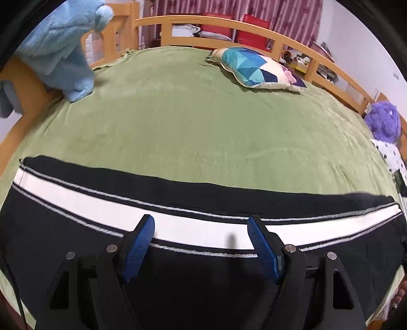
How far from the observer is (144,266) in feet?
0.422

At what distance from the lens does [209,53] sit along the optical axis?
0.650m

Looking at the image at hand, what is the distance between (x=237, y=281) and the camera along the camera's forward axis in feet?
0.423

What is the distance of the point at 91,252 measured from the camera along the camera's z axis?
127mm

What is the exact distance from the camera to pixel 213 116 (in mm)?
307

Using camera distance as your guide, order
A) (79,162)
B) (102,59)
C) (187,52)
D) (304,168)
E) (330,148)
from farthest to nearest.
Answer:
(187,52)
(102,59)
(330,148)
(304,168)
(79,162)

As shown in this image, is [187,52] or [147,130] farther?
[187,52]

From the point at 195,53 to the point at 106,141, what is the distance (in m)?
0.725

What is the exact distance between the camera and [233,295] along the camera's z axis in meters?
0.119

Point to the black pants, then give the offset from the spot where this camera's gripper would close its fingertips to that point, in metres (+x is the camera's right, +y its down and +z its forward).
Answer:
(76, 240), offset (-0.147, 0.041, -0.002)

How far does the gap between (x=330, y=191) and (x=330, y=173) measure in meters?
0.055

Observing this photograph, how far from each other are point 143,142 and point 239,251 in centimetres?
21.6

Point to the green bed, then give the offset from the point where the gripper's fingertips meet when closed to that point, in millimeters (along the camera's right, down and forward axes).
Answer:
[203, 121], offset (5, -141, 161)

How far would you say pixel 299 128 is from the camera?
13.35 inches

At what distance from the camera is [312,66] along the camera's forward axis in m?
0.614

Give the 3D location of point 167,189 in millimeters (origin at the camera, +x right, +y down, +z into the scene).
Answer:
(-40, 14, 180)

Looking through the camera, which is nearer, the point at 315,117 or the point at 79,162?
the point at 79,162

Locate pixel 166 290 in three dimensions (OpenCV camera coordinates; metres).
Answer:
(-0.032, 0.108, 0.117)

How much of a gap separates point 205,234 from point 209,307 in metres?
0.078
